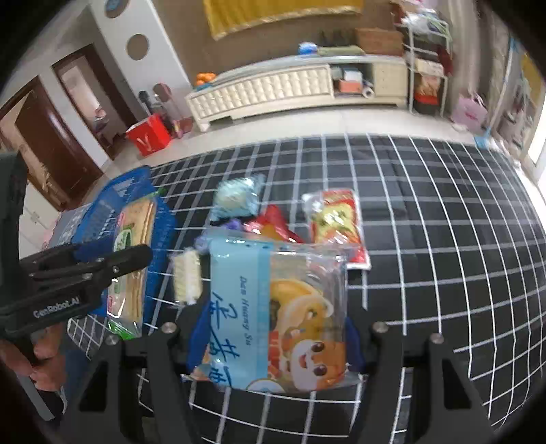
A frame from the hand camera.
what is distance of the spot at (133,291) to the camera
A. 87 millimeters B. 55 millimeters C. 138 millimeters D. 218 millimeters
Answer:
C.
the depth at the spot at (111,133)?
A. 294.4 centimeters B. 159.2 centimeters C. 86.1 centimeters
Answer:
A.
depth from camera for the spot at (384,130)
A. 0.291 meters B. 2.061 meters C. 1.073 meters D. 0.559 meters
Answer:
C.
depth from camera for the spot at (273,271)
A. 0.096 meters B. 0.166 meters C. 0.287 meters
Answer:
A.
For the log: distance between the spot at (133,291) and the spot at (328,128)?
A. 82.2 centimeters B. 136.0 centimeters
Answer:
B.
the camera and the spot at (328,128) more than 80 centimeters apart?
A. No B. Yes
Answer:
B.
